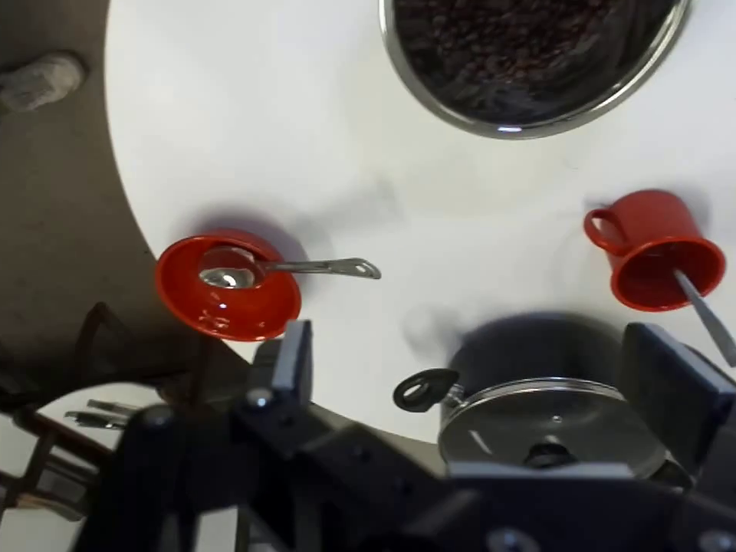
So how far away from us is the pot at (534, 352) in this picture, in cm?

58.7

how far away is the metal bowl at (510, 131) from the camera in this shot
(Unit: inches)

17.3

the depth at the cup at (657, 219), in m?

0.476

